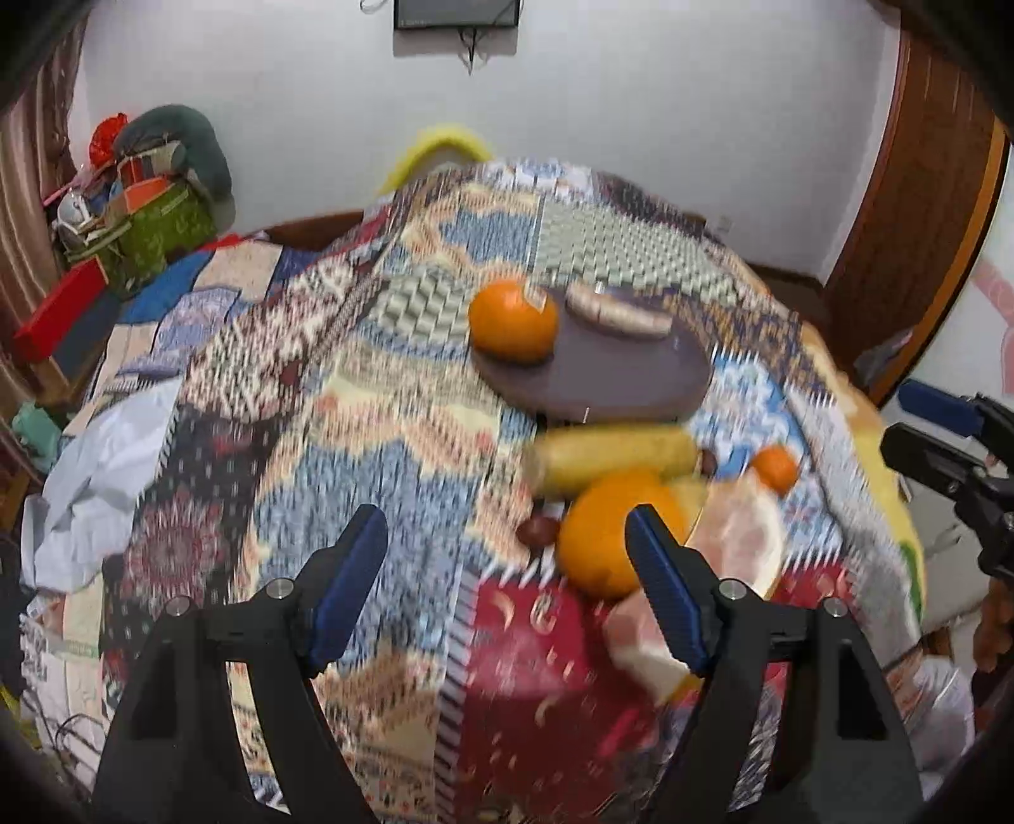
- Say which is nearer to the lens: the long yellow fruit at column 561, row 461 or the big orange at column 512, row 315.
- The nearer one is the long yellow fruit.
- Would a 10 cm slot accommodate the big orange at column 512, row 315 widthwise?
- Yes.
